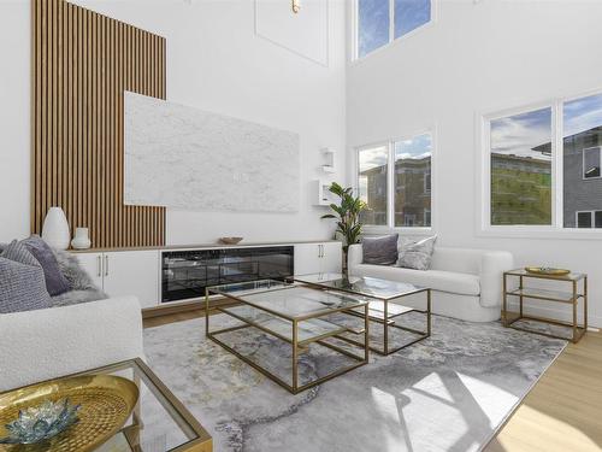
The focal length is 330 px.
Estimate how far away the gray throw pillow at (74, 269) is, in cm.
230.7
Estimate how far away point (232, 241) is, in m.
4.137
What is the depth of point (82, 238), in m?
3.209
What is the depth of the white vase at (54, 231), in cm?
307.8
